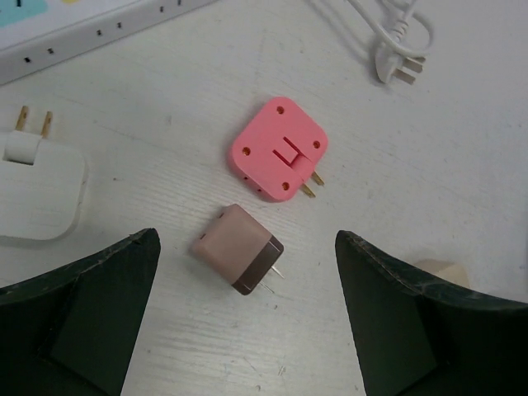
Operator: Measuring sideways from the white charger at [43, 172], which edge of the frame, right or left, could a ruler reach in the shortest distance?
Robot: left
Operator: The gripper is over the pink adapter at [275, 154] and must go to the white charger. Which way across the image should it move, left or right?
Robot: left
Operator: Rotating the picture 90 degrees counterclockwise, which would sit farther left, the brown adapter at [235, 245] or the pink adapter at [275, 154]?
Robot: the pink adapter
